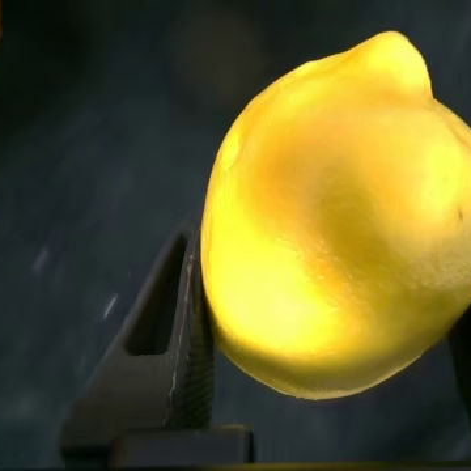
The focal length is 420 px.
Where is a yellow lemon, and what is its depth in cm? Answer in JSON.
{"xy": [349, 241], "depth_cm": 6.6}
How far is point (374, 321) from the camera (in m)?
0.071
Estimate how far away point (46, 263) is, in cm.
18.6
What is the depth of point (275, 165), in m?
0.067
